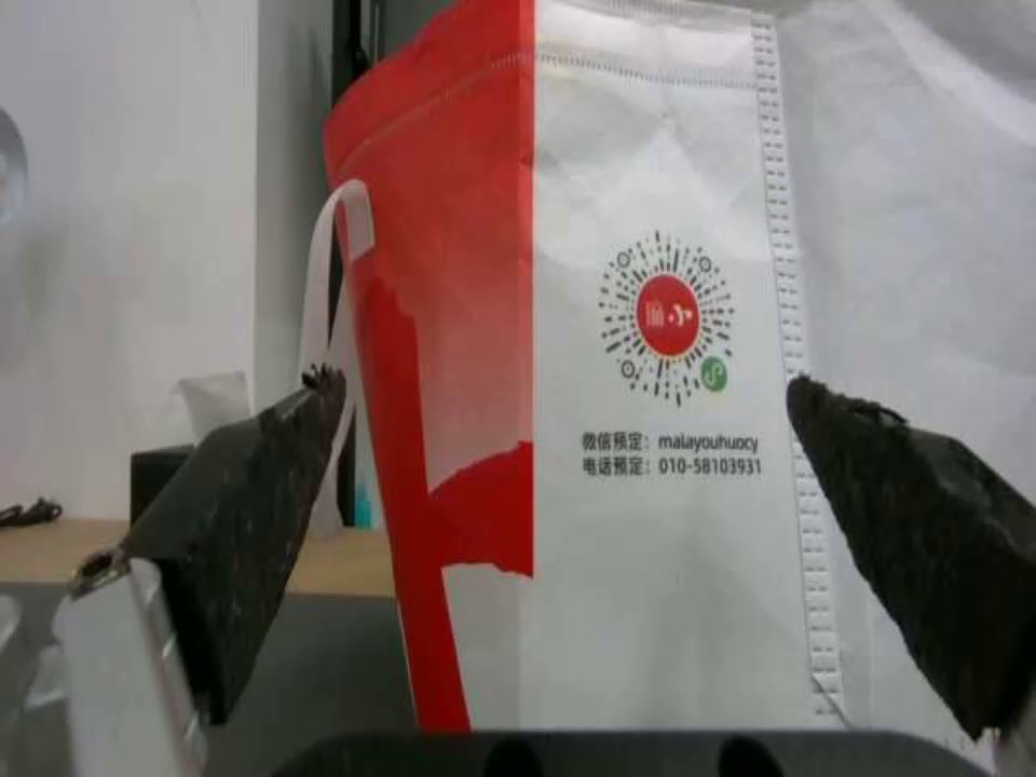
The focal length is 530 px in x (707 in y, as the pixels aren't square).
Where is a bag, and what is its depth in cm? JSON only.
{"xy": [559, 174], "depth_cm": 18.8}
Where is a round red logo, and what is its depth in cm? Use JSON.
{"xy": [667, 303], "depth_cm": 18.2}
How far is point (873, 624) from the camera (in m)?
0.173
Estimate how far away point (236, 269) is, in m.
0.848
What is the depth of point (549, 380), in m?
0.178
